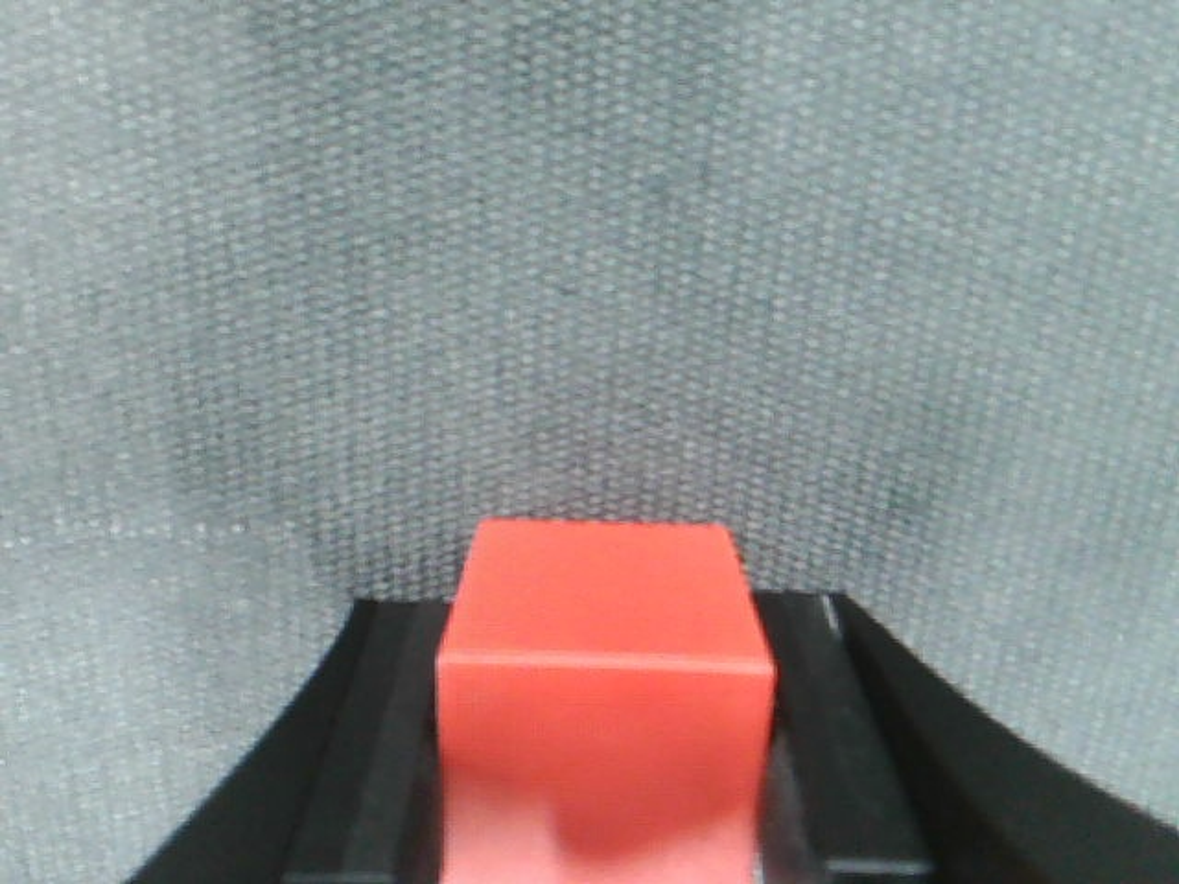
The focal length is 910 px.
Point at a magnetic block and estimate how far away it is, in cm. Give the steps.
Position in the image: (608, 663)
Opposite edges: (437, 701), (772, 701)
Apparent size = 772 - 437 = 335 px
True size ≈ 3.4 cm
Depth = focal length * true size / apparent size = 910 * 3.4 / 335 = 9.2 cm
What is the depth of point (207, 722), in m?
0.13
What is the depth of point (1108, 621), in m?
0.12
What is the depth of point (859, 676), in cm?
9.8
